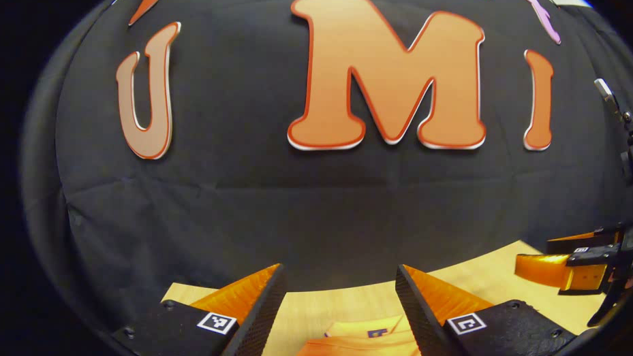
What's the camera's distance to pixel column 359, row 39? (in inches) Number only. Answer: 11.3
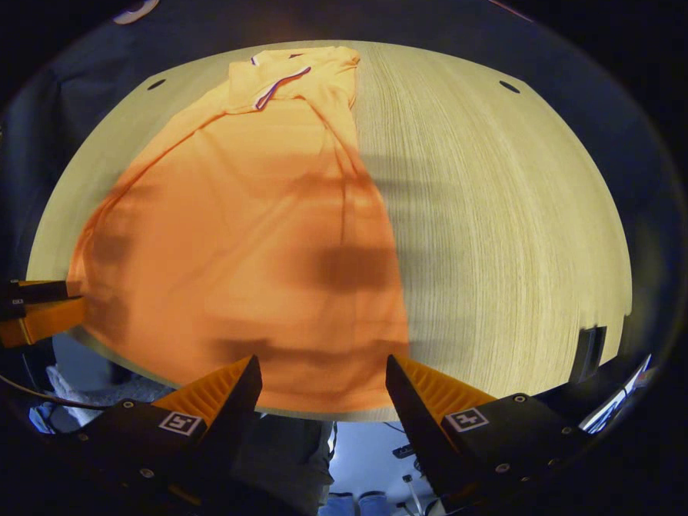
What's the camera's distance to pixel column 512, row 340? (in inches) Number only. Answer: 6.8
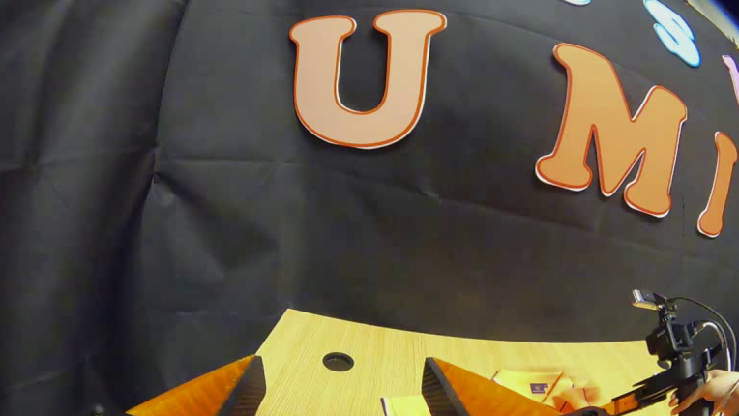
What's the camera's distance to pixel column 517, row 43? (in inches) Number only. Answer: 17.4
